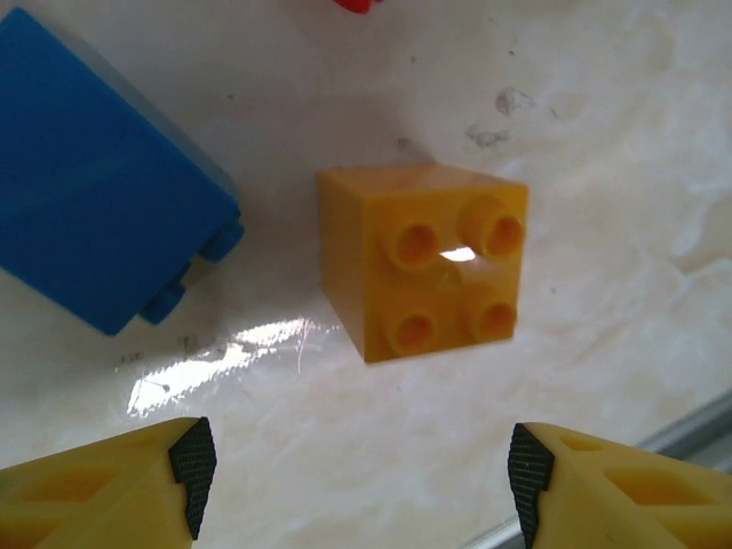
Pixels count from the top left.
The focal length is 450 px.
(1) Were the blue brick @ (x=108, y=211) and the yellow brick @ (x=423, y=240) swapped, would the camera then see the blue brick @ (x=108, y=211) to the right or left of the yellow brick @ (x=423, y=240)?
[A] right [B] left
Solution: [A]
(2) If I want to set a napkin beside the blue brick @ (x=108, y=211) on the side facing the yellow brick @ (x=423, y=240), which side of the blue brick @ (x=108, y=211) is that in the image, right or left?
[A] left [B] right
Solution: [B]
